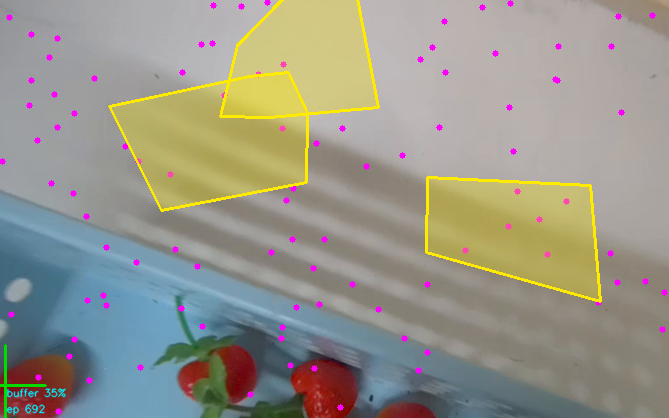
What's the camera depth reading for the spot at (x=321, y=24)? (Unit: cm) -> Roughly 24.1 centimetres.
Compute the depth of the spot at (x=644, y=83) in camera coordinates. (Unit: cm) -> It's 22.2 centimetres away.
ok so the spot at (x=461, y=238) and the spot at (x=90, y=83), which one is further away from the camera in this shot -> I'd go with the spot at (x=90, y=83).
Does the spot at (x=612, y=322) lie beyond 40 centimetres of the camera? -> no
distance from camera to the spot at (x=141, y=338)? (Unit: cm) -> About 18.6 centimetres.
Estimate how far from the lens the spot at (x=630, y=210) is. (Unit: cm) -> Looks like 19.6 centimetres.
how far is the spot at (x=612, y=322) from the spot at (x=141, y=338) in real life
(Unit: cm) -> Estimated: 20.5 centimetres.
